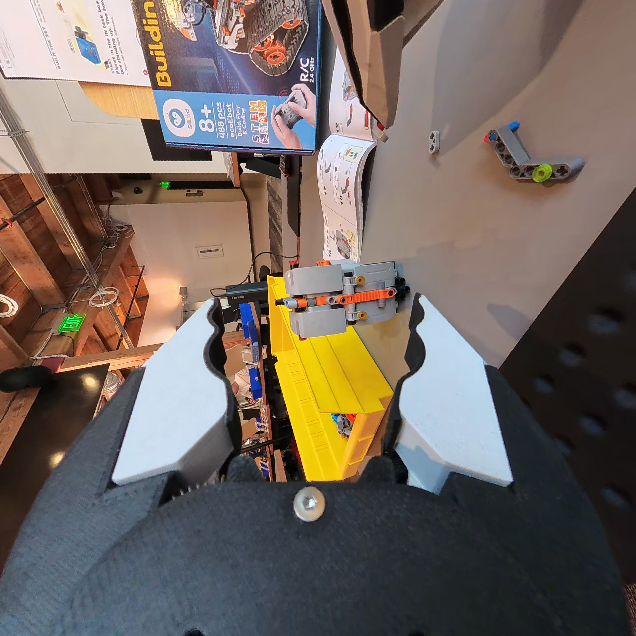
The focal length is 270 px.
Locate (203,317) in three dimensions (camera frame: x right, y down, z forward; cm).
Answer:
(-4.8, 0.0, 11.1)

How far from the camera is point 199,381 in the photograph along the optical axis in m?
0.081

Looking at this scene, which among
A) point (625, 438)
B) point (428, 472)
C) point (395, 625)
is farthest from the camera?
point (625, 438)

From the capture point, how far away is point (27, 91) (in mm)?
2995

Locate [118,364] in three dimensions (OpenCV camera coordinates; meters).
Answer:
(-2.471, 0.581, 3.310)

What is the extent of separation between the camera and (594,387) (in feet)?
0.395

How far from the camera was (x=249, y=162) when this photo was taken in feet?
5.407

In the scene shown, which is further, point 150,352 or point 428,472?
point 150,352

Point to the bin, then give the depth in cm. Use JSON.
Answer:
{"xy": [330, 382], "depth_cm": 31.6}

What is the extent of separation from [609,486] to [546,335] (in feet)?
0.233

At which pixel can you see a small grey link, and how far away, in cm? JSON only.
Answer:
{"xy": [434, 141], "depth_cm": 20.5}

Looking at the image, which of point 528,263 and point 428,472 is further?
point 528,263

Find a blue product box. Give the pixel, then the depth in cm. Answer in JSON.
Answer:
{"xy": [237, 76], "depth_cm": 34.1}

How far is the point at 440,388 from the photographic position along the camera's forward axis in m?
0.078

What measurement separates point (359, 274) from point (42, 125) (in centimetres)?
500.4

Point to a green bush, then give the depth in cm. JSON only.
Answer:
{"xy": [542, 174], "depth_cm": 13.7}

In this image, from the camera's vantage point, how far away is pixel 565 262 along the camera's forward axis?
140mm

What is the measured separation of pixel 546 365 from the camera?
139 mm

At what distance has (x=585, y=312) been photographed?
0.120 m

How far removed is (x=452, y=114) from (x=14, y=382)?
13.172 feet

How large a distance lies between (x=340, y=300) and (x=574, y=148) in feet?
0.535
